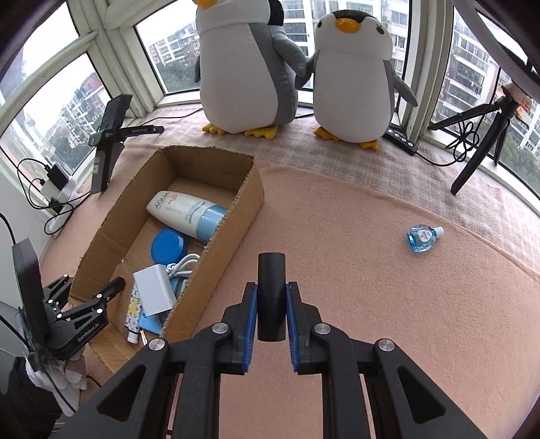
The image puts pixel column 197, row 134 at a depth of 36 centimeters.
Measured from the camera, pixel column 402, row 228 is 21 centimeters away.
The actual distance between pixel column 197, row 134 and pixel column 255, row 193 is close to 25 centimeters.
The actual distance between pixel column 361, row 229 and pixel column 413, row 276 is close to 8 centimeters.
